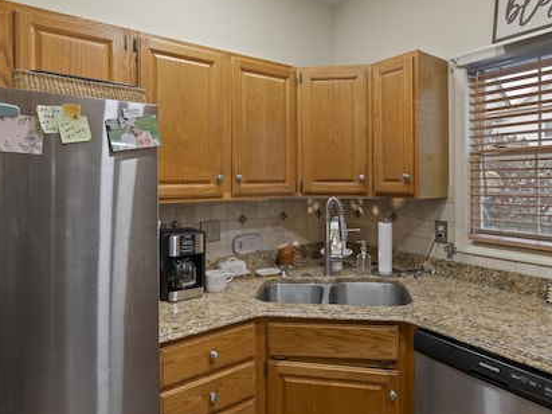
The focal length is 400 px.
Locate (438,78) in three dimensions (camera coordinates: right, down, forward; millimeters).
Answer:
(863, -680, 2027)

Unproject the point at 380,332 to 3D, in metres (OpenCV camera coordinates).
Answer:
(0.44, 0.52, 1.67)

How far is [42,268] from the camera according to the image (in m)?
1.17

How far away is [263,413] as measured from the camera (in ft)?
5.93

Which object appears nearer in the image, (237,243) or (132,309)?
(132,309)

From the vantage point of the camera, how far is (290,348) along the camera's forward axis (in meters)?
1.77

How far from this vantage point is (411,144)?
1990 millimetres

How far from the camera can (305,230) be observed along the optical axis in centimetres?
270

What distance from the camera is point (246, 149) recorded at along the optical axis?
2.10 meters

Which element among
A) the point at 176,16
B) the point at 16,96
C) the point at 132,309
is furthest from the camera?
the point at 176,16

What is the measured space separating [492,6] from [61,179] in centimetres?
200

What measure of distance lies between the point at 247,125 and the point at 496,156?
1.28m

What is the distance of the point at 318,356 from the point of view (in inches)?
68.7

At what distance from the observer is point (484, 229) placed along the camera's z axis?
200 cm

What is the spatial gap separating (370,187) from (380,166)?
5.4 inches

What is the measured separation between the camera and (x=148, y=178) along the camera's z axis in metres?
1.35

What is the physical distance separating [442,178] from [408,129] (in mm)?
337

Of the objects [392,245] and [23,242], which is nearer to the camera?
[23,242]

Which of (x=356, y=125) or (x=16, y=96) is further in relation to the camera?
(x=356, y=125)

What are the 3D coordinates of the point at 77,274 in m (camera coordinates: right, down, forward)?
(-0.57, 0.19, 1.22)

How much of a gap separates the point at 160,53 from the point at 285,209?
1220 mm

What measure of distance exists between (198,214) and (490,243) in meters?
1.54

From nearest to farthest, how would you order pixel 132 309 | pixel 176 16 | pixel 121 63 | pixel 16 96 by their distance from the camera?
1. pixel 16 96
2. pixel 132 309
3. pixel 121 63
4. pixel 176 16
